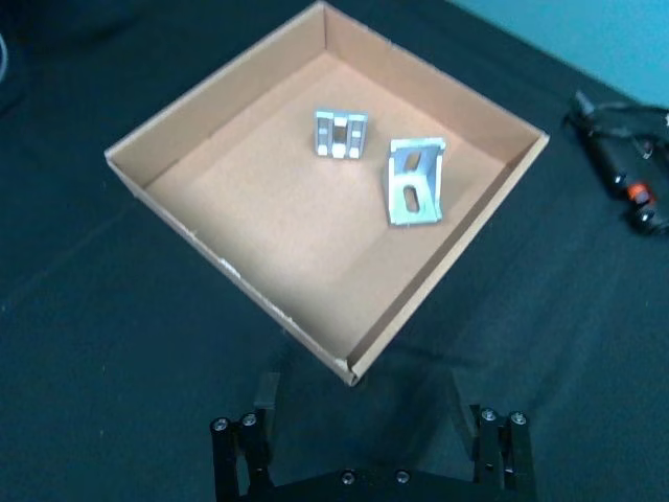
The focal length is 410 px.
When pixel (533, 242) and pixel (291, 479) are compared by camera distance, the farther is pixel (533, 242).
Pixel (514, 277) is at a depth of 26.9 cm.
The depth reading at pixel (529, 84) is 34.3 cm.
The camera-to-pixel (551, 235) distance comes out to 28.3 cm.
